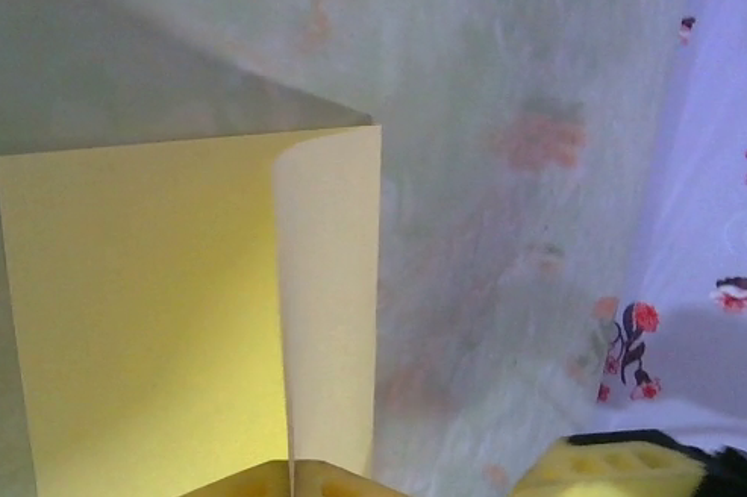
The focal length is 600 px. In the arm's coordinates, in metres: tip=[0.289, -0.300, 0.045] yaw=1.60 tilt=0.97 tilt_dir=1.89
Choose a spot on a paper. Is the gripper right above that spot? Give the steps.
Paper: pixel (150, 331)
Spot straight below the gripper: (163, 399)
Error right in the image ≈ -0.003 m
Error up in the image ≈ 0.014 m
Image right, in the arm's axes = (cos(yaw), sin(yaw)) = (cos(1.60), sin(1.60)) = (-0.029, 1.000)
Image up, in the arm's axes = (-sin(yaw), cos(yaw)) = (-1.000, -0.029)
Move = error right × image right + error up × image up = -0.003 × (-0.029, 1.000) + 0.014 × (-1.000, -0.029) = (-0.014, -0.003) m
Goal = tip + move = (0.289, -0.300) + (-0.014, -0.003) = (0.275, -0.303) m
Length of the move = √((-0.014)² + (-0.003)²) = 0.014 m
Lined up (within 0.02 m)? 0.014 < 0.02, so yes
